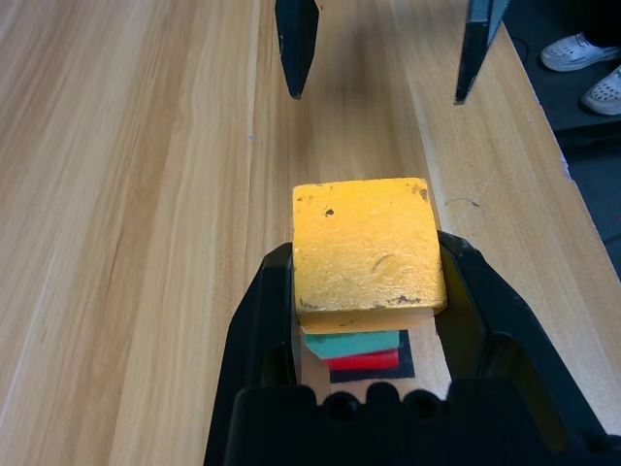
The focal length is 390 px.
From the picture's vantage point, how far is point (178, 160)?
329 mm

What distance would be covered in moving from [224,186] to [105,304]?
0.124m

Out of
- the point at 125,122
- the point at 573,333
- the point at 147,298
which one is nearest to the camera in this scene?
the point at 573,333

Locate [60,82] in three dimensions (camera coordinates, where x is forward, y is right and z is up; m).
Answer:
(0.415, -0.275, 0.164)

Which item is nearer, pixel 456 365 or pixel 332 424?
pixel 332 424

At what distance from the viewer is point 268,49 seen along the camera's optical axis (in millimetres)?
374

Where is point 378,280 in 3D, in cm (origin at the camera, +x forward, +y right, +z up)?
(9.9, 1.7, -1.2)

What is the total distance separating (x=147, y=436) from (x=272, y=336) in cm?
20.1

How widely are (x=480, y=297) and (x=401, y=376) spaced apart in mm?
149

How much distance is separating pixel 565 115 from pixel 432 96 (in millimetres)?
1039

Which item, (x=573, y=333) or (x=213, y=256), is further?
(x=213, y=256)

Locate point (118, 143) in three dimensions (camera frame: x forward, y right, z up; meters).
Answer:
(0.353, -0.179, 0.083)

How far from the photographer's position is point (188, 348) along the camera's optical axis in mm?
250

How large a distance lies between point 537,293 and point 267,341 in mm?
203

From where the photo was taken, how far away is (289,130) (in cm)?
32.1

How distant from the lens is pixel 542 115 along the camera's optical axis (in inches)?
11.10

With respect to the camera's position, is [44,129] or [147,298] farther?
[44,129]

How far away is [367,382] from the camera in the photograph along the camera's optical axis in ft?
0.723

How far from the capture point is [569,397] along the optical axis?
0.065 m

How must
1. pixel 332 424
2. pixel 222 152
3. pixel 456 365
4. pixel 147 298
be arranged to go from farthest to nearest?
pixel 222 152 → pixel 147 298 → pixel 456 365 → pixel 332 424

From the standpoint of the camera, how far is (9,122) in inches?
15.68

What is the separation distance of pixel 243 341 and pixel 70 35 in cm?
53.0

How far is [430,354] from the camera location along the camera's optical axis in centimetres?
22.1
